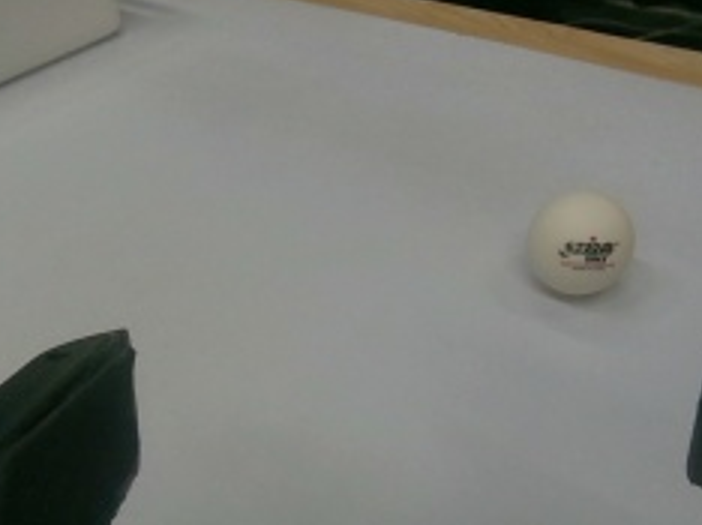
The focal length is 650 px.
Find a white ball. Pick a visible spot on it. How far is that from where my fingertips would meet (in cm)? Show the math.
Where the fingertips would meet: pixel (398, 367), depth ≈ 11.2 cm
White ball: pixel (580, 241), depth ≈ 23.7 cm
Ahead = object depth - fingertip depth = 23.7 - 11.2 = 12.5 cm
Right of the fingertips ≈ 7.6 cm
Down from the fingertips ≈ -3.8 cm
Distance = sqrt(ahead^2 + right^2 + down^2) = sqrt(12.5^2 + 7.6^2 + (-3.8)^2) = 15.1 cm
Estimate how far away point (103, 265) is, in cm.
29.5
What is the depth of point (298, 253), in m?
0.29
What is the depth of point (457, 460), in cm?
21.4
